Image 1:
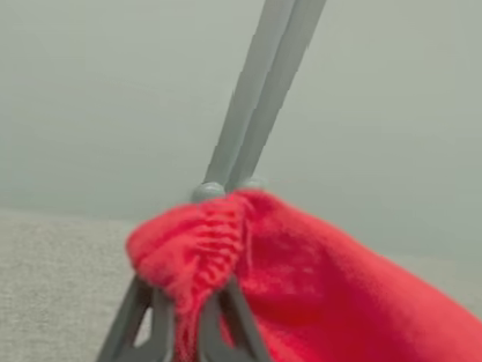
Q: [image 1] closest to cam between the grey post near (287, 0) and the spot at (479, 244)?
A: the grey post near (287, 0)
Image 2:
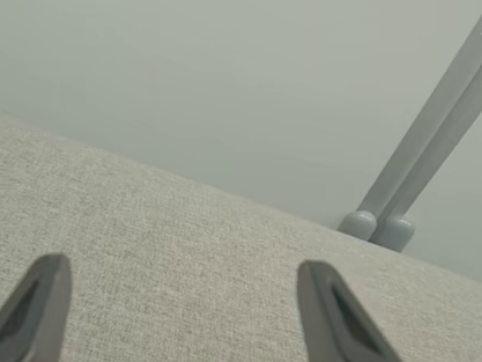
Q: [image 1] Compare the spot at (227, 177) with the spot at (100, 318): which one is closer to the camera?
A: the spot at (100, 318)
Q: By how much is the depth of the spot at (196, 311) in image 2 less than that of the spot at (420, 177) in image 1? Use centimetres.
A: 51.9cm
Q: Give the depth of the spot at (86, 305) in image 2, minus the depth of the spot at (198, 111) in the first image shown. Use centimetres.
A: -38.1cm
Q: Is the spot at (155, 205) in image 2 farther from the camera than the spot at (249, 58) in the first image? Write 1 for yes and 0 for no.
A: 0
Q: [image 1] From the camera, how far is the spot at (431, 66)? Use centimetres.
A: roughly 67.6cm
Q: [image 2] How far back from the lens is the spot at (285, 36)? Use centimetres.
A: roughly 59.7cm
